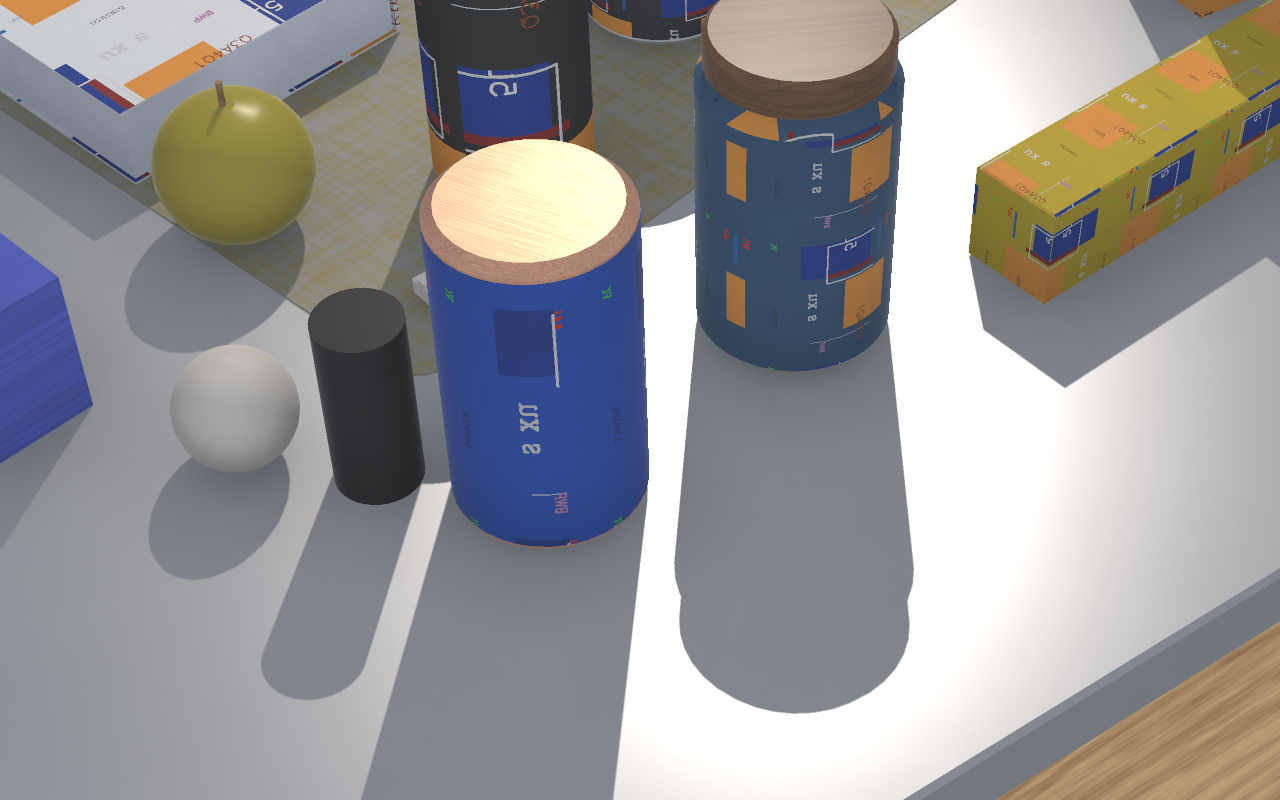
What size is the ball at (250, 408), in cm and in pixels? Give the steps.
Physical size ≈ 4.2 cm
Opposite edges: (170, 408), (299, 408)
Apparent size = 299 − 170 = 129 px
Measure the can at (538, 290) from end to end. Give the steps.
Physical size ≈ 13.2 cm
Opposite edges: (521, 140), (569, 546)
Apparent size = √((569 − 521)² + (546 − 140)²) = 409 px
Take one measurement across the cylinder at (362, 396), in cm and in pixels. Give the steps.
Physical size ≈ 3.0 cm
Opposite edges: (321, 404), (414, 388)
Apparent size = √((414 − 321)² + (404 − 388)²) = 94 px
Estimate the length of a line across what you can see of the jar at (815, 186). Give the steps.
Physical size ≈ 6.7 cm
Opposite edges: (694, 186), (897, 186)
Apparent size = 897 − 694 = 203 px
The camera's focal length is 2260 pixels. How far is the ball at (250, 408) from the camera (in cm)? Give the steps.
Depth = focal length × physical size / apparent size = 2260 × 4.2 / 129 = 73.6 cm
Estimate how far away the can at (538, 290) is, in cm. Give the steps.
Depth = focal length × physical size / apparent size = 2260 × 13.2 / 409 = 72.9 cm
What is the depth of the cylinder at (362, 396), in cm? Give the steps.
Depth = focal length × physical size / apparent size = 2260 × 3.0 / 94 = 72.1 cm
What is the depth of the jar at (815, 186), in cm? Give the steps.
Depth = focal length × physical size / apparent size = 2260 × 6.7 / 203 = 74.6 cm
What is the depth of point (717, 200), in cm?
74.5
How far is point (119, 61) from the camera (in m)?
0.875
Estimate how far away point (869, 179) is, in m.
0.733
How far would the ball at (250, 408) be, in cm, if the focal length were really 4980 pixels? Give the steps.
Depth = focal length × physical size / apparent size = 4980 × 4.2 / 129 = 162.1 cm
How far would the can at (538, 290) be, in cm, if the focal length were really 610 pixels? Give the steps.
Depth = focal length × physical size / apparent size = 610 × 13.2 / 409 = 19.7 cm
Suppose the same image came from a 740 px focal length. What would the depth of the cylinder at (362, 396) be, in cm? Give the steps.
Depth = focal length × physical size / apparent size = 740 × 3.0 / 94 = 23.6 cm
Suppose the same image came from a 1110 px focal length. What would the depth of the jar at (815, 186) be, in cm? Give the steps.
Depth = focal length × physical size / apparent size = 1110 × 6.7 / 203 = 36.6 cm
